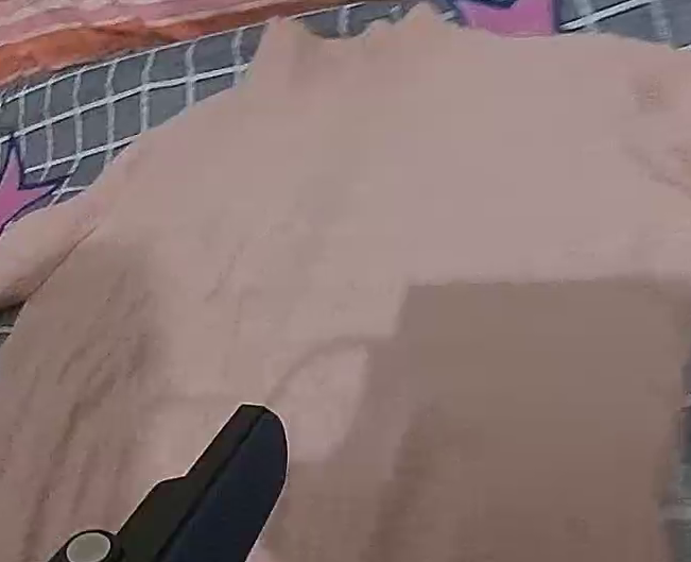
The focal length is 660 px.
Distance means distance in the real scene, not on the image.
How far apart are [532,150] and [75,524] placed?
26.4 cm

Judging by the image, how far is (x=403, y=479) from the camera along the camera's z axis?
19.8 centimetres

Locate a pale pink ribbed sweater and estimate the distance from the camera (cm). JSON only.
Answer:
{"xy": [358, 274], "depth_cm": 27.9}

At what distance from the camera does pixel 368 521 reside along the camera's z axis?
0.191 meters

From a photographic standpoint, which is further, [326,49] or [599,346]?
[326,49]

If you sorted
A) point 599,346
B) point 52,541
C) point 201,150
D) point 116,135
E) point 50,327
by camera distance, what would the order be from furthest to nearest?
point 116,135
point 201,150
point 50,327
point 52,541
point 599,346

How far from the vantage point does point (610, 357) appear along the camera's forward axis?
0.199 m

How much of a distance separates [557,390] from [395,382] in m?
0.058

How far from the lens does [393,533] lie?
7.30 inches

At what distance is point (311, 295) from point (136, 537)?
201 millimetres

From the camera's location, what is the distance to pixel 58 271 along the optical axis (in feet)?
1.273

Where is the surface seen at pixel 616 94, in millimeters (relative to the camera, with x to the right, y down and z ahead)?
(136, -97, 307)

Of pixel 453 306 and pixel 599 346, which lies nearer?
pixel 599 346

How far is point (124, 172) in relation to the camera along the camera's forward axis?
438 millimetres

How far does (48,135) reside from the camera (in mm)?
546

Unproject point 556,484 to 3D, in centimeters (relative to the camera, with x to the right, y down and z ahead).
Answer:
(5.8, 5.9, 17.5)

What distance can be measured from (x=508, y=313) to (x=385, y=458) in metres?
0.070

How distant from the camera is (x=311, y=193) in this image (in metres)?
0.340
